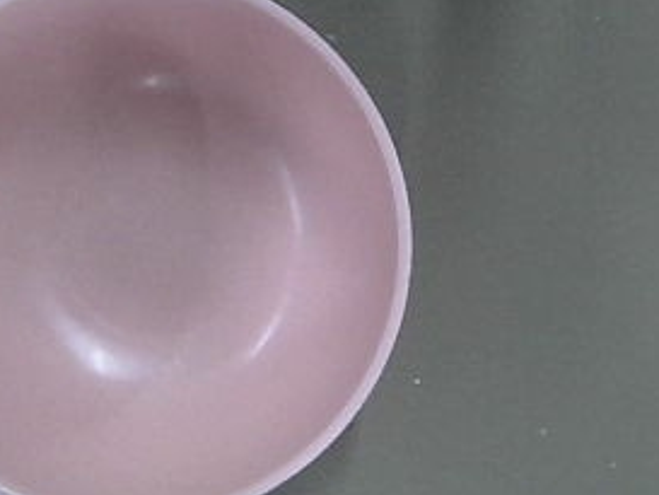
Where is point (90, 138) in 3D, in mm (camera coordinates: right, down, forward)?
(-61, -28, 284)

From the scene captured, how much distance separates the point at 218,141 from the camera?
0.950ft

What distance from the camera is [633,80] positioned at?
0.306m

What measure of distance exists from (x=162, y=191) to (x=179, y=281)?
24 millimetres

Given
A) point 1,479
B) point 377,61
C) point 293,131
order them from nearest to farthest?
point 1,479 → point 293,131 → point 377,61

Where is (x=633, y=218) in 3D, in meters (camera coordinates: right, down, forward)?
(0.084, -0.008, 0.308)

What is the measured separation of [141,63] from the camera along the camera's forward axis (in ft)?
0.904

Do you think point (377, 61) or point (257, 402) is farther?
point (377, 61)

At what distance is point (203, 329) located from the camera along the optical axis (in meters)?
0.291

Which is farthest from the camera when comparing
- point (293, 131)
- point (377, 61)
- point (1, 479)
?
point (377, 61)

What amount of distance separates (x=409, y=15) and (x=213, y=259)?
0.279ft

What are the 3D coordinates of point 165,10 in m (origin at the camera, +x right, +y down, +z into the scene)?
(-0.039, -0.056, 0.260)

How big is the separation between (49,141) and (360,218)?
3.18 inches

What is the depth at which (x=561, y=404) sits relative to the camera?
30.9cm

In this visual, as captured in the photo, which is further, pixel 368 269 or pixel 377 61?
pixel 377 61

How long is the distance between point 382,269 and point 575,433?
0.082 metres

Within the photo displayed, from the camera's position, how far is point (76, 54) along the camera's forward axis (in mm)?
268

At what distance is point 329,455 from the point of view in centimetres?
30.7

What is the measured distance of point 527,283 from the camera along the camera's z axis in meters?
0.308

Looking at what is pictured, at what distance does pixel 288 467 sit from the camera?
26.9 cm

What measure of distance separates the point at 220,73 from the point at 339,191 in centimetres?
4.2

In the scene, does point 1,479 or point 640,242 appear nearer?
point 1,479

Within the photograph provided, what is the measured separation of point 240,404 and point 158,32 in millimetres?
95
